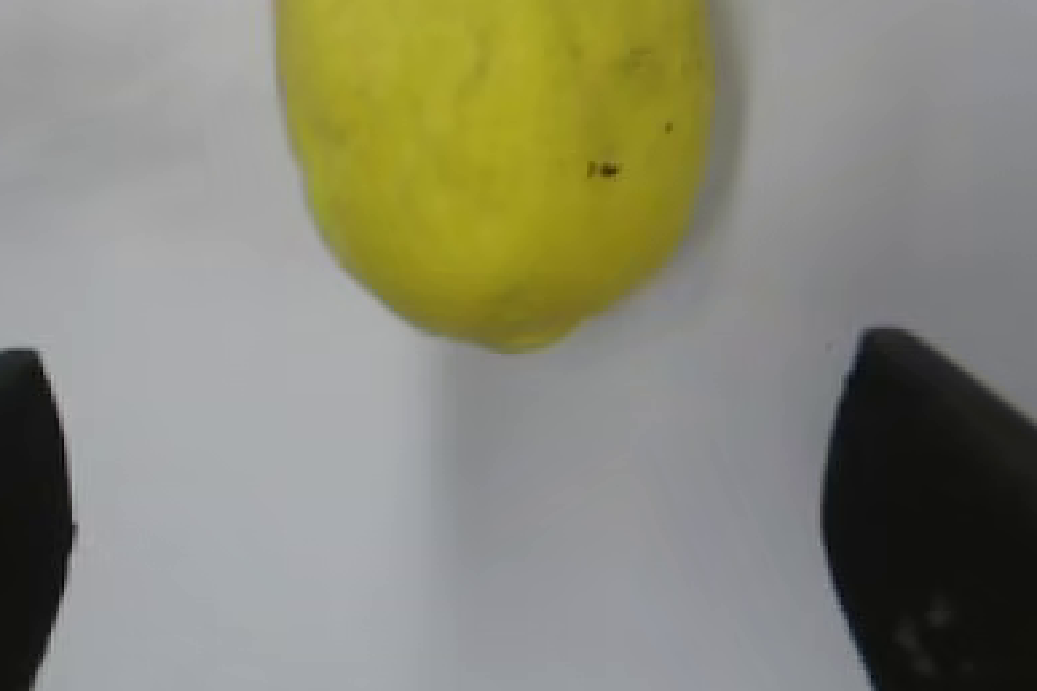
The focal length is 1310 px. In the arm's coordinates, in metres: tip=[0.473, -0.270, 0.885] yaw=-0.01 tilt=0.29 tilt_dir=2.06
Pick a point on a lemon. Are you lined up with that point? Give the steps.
Lemon: at (494, 41)
Where the gripper would land: (495, 315)
Gap right in the picture ≈ 0.000 m
Gap up in the picture ≈ 0.034 m
Picture right, in the arm's axes = (cos(yaw), sin(yaw)) = (cos(-0.01), sin(-0.01)) = (1.000, -0.010)
Picture up, in the arm's axes = (-sin(yaw), cos(yaw)) = (0.010, 1.000)
Move = gap right * picture right + gap up * picture up = 0.000 * (1.000, -0.010) + 0.034 * (0.010, 1.000) = (0.000, 0.034) m
Goal = tip + move = (0.473, -0.270) + (0.000, 0.034) = (0.473, -0.236) m
Distance to move = sqrt(0.000^2 + 0.034^2) = 0.034 m
Lined up (within 0.02 m)? 0.034 >= 0.02, so no
